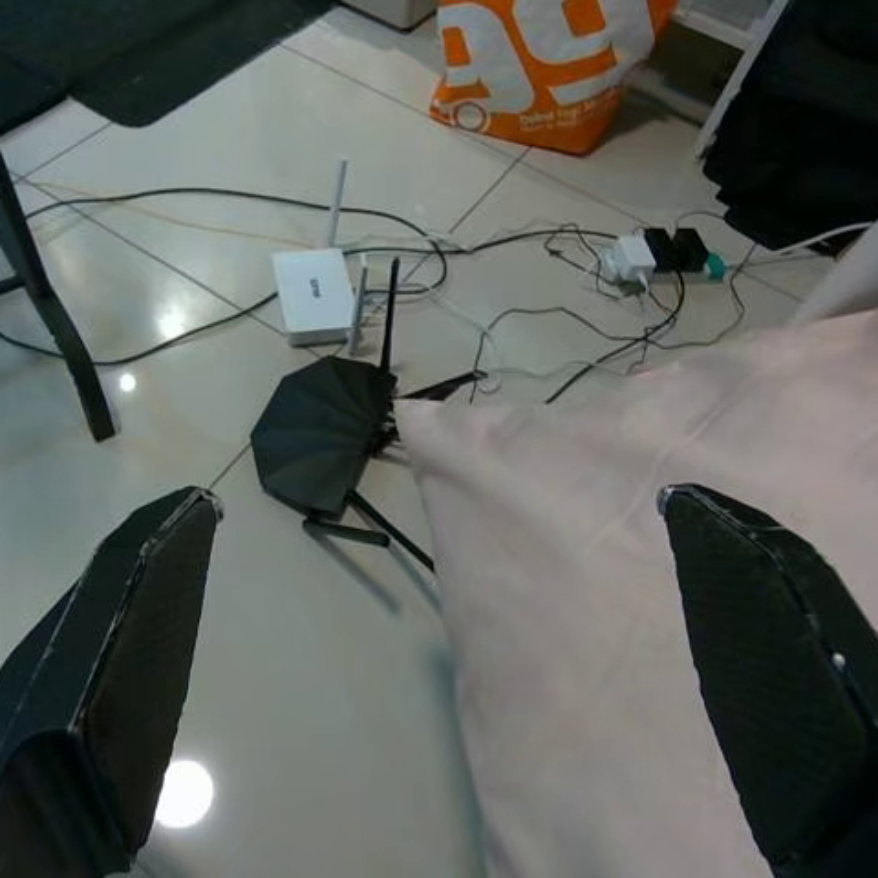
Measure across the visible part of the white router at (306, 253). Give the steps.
Actual size ≈ 9.2 cm
Edge pixels: (274, 255), (340, 251)
Apparent size = √((340 − 274)² + (255 − 251)²) = 66 px
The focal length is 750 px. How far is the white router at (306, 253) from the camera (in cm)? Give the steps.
Depth = focal length × actual size / apparent size = 750 × 9.2 / 66 = 104.5 cm
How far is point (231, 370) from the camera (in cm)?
97.1
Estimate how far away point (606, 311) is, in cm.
109.8
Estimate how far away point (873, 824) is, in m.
0.068
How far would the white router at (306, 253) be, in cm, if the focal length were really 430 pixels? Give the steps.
Depth = focal length × actual size / apparent size = 430 × 9.2 / 66 = 59.9 cm
